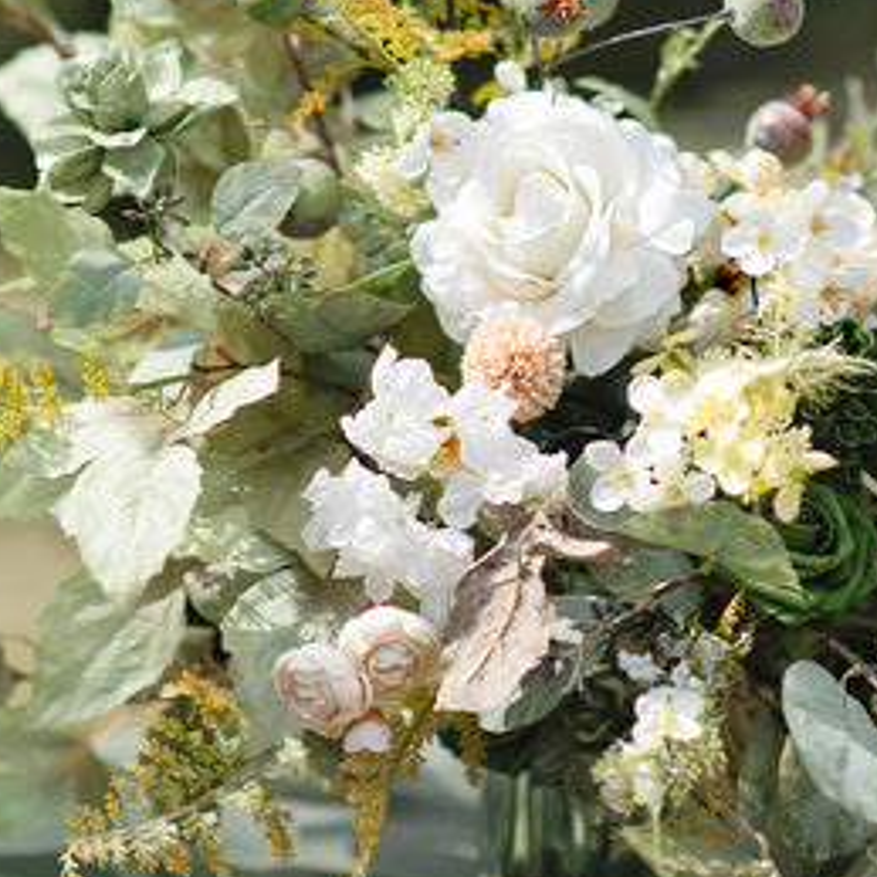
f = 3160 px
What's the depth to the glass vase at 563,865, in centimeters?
136.1
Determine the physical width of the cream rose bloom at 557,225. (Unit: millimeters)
105
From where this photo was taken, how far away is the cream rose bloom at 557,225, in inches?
46.6
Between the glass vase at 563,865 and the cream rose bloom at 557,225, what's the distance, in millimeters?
325
